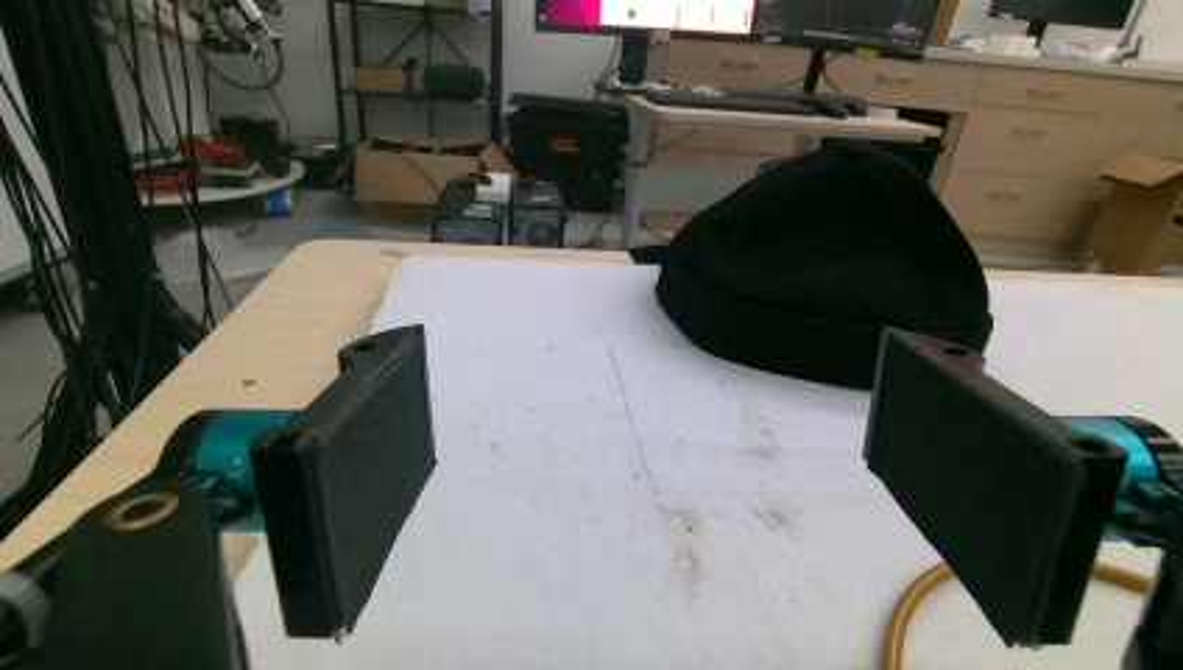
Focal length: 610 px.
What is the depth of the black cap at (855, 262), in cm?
33.0
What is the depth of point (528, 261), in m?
0.456
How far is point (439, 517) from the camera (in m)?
0.219
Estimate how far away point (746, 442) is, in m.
0.274
